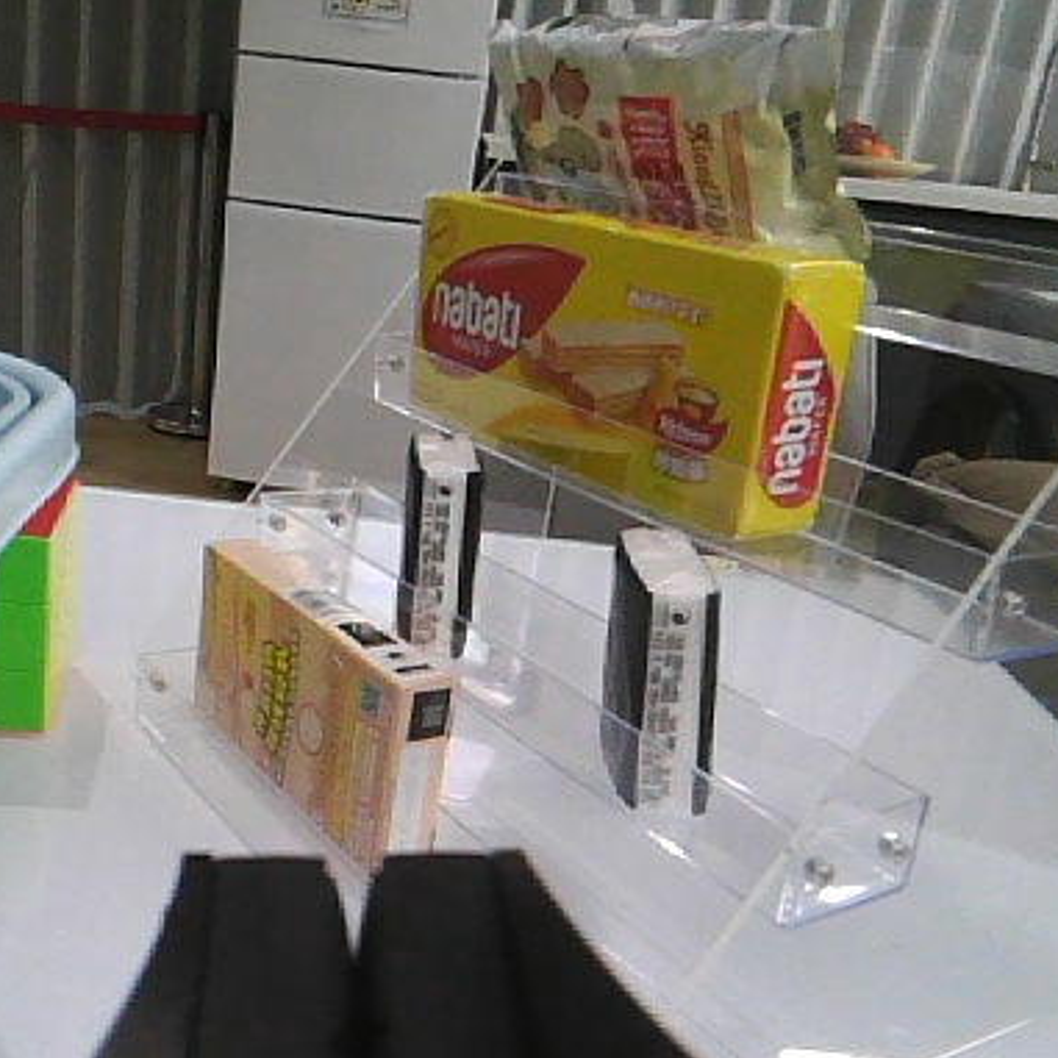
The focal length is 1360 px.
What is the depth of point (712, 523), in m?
0.458
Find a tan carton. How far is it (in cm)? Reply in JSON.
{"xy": [320, 698], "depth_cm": 50.1}
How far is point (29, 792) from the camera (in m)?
0.538
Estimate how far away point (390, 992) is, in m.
0.094
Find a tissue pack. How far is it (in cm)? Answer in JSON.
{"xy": [659, 670], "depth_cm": 40.0}
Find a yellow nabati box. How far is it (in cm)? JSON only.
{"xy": [648, 354], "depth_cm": 46.8}
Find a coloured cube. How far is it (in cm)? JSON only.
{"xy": [23, 603], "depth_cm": 55.8}
